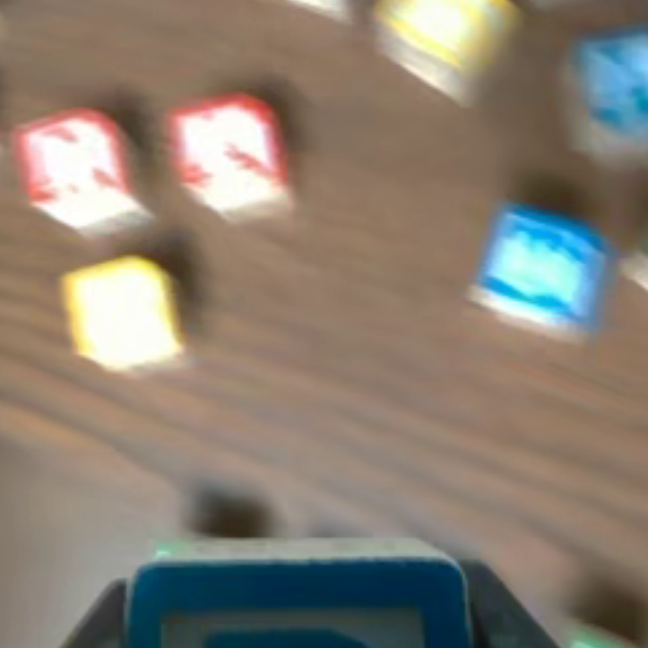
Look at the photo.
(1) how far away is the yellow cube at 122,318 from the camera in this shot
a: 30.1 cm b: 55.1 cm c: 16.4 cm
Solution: a: 30.1 cm
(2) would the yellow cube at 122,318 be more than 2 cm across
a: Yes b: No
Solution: a: Yes
